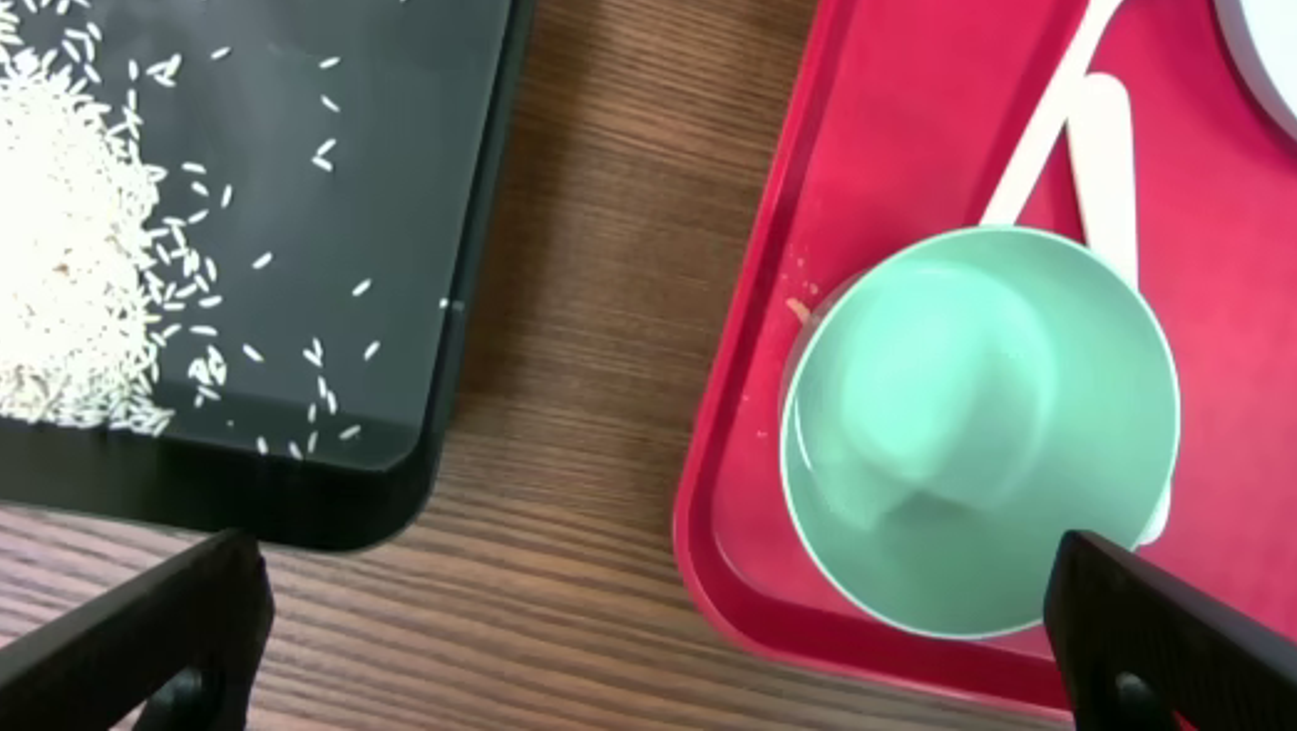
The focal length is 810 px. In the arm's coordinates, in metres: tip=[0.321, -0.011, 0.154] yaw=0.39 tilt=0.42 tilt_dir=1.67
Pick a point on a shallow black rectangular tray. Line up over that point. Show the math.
Shallow black rectangular tray: at (192, 481)
Spot straight below the gripper: (596, 360)
Gap right in the image ≈ -0.117 m
Gap up in the image ≈ -0.033 m
Image right, in the arm's axes = (cos(yaw), sin(yaw)) = (cos(0.39), sin(0.39)) = (0.925, 0.380)
Image up, in the arm's axes = (-sin(yaw), cos(yaw)) = (-0.380, 0.925)
Move = gap right × image right + gap up × image up = -0.117 × (0.925, 0.380) + (-0.033) × (-0.380, 0.925) = (-0.096, -0.075) m
Target = tip + move = (0.321, -0.011) + (-0.096, -0.075) = (0.225, -0.086) m
Distance to move = √((-0.096)² + (-0.075)²) = 0.122 m
Lined up before the move (within 0.02 m)? 0.122 ≥ 0.02, so no
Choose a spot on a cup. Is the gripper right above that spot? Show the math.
Cup: at (980, 421)
Spot straight below the gripper: (596, 360)
Gap right in the image ≈ 0.129 m
Gap up in the image ≈ -0.021 m
Image right, in the arm's axes = (cos(yaw), sin(yaw)) = (cos(0.39), sin(0.39)) = (0.925, 0.380)
Image up, in the arm's axes = (-sin(yaw), cos(yaw)) = (-0.380, 0.925)
Move = gap right × image right + gap up × image up = 0.129 × (0.925, 0.380) + (-0.021) × (-0.380, 0.925) = (0.127, 0.030) m
Target = tip + move = (0.321, -0.011) + (0.127, 0.030) = (0.448, 0.019) m
Distance to move = √(0.127² + 0.030²) = 0.130 m
Lined up (within 0.02 m)? 0.130 ≥ 0.02, so no
